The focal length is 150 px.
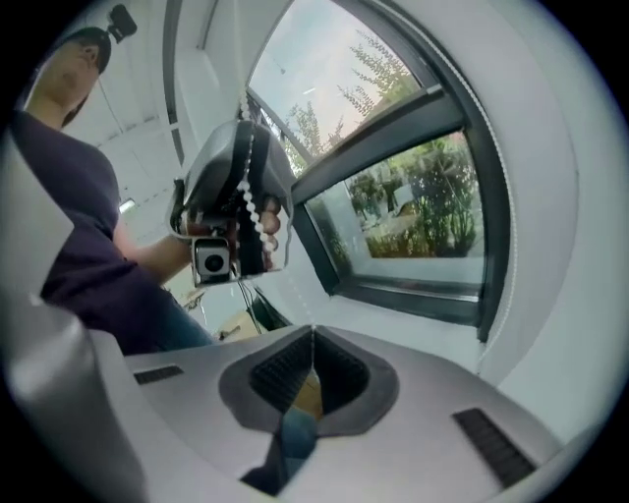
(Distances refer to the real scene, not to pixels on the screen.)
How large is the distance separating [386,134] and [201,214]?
41.3cm

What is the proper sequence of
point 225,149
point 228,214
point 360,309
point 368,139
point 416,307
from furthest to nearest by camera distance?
point 360,309 → point 416,307 → point 368,139 → point 228,214 → point 225,149

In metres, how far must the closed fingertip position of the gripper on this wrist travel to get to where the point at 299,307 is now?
0.75

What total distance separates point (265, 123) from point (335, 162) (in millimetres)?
602

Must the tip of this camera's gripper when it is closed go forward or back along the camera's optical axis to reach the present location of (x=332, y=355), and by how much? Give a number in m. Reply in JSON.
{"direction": "back", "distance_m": 0.026}

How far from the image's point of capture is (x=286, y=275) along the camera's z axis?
2.485ft

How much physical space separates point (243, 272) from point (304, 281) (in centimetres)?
68.4

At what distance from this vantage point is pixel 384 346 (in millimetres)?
69

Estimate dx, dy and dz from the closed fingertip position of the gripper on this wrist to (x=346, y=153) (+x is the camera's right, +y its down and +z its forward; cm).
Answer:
(9.6, -35.0, 28.1)

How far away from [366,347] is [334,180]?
0.51 m

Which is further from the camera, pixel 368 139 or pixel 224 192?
pixel 368 139

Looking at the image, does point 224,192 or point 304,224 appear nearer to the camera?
point 224,192

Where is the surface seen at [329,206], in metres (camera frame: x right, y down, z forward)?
(0.082, -0.288, 0.885)

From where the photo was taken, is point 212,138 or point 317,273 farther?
point 317,273

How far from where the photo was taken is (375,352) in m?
0.07

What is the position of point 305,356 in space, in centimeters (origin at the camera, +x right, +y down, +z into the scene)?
(-0.8, 7.4, 9.4)

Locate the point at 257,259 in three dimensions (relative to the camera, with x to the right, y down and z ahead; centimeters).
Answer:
(-5.3, 0.6, 12.7)

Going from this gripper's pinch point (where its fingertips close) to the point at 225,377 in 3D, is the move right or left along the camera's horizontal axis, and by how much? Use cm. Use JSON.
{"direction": "left", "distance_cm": 2.9}

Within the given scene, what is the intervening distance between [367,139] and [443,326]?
625 mm

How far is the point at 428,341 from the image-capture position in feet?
1.23

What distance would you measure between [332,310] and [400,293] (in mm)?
366

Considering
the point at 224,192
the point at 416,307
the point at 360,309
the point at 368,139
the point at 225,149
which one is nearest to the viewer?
the point at 225,149

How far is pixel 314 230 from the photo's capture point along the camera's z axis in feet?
2.72

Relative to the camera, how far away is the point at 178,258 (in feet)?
0.59

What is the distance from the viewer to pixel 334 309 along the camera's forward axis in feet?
2.55

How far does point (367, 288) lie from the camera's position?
75.6 cm

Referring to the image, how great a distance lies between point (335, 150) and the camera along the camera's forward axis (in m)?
0.40
